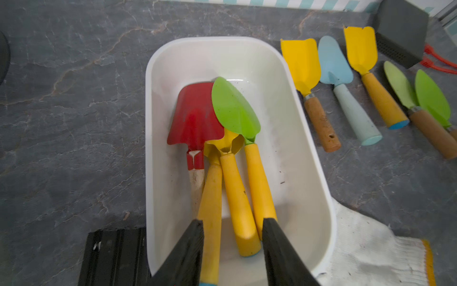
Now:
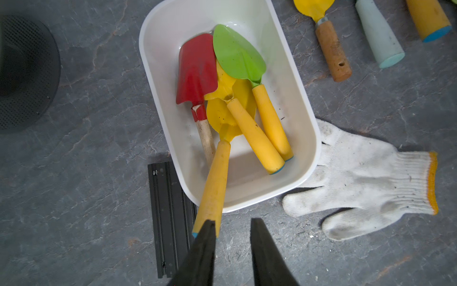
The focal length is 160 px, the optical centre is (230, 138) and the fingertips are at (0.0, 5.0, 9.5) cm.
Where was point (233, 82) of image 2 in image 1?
[234, 135]
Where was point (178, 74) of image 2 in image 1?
[175, 113]
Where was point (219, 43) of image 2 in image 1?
[217, 93]
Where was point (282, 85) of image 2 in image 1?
[287, 147]
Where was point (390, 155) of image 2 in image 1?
[389, 239]
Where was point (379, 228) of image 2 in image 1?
out of view
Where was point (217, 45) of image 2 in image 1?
[215, 96]
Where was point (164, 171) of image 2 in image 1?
[112, 246]
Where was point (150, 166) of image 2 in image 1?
[91, 236]
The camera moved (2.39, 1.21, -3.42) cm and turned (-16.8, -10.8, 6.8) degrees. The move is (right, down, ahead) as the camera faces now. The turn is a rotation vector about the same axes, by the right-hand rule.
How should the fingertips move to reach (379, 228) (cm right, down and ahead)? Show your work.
Match in image 1: out of view, so can't triangulate
Depth ~ 21.0 cm
Right of the camera ~ 19.5 cm
Down from the camera ~ 11.1 cm
Offset = (right, down, depth) - fingertips = (19.5, 11.1, 21.0) - (0.0, 5.0, 9.5) = (19.5, 6.1, 11.5) cm
Would the fingertips close on that exact spot? no
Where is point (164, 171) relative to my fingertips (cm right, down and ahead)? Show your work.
Match in image 1: (112, 246)
Lens distortion: small, but non-square pixels can throw off triangulation
Depth ~ 22.9 cm
Right of the camera ~ -9.5 cm
Down from the camera ~ 4.5 cm
Offset = (right, down, depth) - fingertips = (-9.5, 4.5, 22.9) - (0.0, 5.0, 9.5) = (-9.5, -0.5, 13.4) cm
Would the fingertips close on that exact spot? no
